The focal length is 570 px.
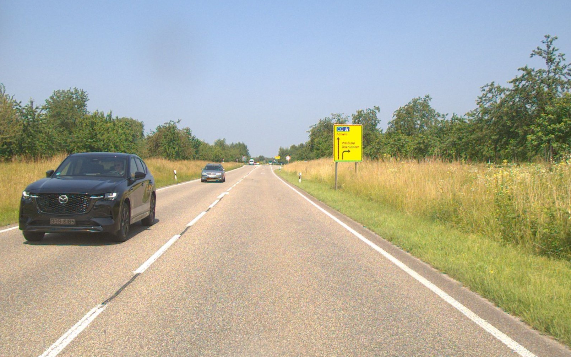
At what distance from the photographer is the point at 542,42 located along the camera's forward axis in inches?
1513

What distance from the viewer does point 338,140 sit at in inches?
1346

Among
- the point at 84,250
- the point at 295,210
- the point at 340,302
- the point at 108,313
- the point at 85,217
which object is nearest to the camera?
the point at 108,313

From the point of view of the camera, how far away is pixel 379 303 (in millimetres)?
6608

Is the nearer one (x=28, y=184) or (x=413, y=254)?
(x=413, y=254)

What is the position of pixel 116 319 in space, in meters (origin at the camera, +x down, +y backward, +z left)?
(1.33, -5.64, 1.67)

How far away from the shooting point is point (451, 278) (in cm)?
809

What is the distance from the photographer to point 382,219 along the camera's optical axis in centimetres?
1462

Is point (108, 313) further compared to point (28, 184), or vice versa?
point (28, 184)

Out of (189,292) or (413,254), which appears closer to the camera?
(189,292)

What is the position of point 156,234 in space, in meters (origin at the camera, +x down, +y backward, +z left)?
(1.15, -12.22, 2.77)

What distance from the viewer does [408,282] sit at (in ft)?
25.4

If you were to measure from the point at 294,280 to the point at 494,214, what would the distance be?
6637 millimetres

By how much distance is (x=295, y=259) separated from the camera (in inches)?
369

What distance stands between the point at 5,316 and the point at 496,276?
18.9 feet

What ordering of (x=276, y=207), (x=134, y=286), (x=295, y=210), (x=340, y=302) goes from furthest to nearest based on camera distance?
(x=276, y=207)
(x=295, y=210)
(x=134, y=286)
(x=340, y=302)

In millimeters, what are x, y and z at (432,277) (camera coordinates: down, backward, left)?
(1319, -8103, -2053)

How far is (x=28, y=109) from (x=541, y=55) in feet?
152

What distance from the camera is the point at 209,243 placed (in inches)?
430

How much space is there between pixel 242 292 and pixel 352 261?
2807 mm

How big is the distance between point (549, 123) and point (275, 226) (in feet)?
69.3

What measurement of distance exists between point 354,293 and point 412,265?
7.73ft

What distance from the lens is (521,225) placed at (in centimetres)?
1082
